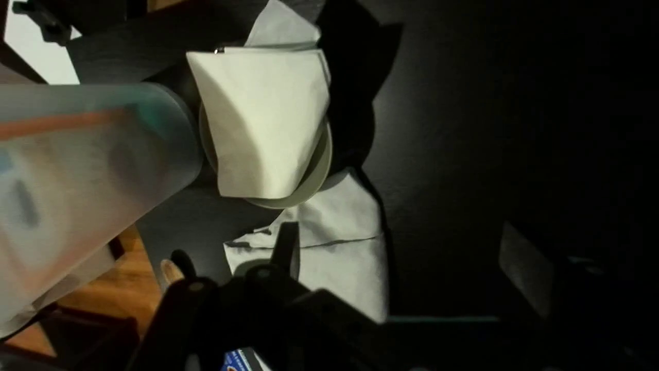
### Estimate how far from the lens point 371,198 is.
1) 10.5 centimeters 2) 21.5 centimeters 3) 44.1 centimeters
3

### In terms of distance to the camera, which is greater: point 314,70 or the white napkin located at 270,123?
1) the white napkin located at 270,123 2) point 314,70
1

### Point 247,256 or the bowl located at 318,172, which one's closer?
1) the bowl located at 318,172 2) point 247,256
1

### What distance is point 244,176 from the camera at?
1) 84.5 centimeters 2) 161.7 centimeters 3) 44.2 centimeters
3

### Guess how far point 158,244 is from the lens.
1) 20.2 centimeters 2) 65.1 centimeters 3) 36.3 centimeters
2

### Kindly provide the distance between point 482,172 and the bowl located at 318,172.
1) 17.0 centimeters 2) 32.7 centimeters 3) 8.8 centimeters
1

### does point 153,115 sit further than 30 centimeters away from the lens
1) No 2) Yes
2

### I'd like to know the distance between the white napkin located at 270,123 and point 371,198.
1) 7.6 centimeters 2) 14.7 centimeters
2

